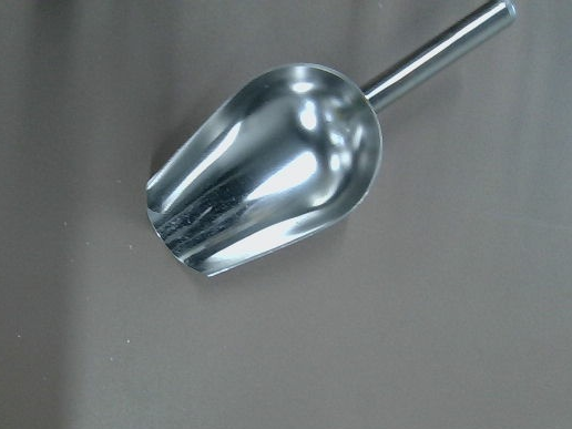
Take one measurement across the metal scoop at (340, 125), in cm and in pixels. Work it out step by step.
Real size ~ 7.9 cm
Edges: (290, 64), (377, 170)
Size in the image = sqrt((377 - 290)**2 + (170 - 64)**2) = 137 px
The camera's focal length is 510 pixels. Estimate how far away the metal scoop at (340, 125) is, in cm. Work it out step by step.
Depth = focal length * real size / size in the image = 510 * 7.9 / 137 = 29.4 cm
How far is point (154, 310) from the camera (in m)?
0.343
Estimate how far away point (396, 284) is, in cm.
35.7
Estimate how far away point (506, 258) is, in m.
0.362
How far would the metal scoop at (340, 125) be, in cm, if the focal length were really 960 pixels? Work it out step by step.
Depth = focal length * real size / size in the image = 960 * 7.9 / 137 = 55.4 cm
